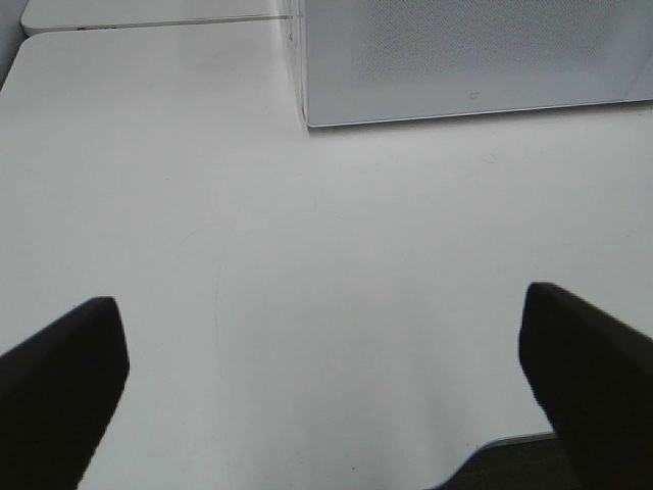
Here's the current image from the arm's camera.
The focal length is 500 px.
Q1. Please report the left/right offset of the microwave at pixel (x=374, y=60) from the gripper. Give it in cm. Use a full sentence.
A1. Seen from the wrist camera, the microwave is offset from the fingertips by 5.3 centimeters to the right.

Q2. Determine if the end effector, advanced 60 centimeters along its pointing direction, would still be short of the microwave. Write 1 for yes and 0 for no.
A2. 0

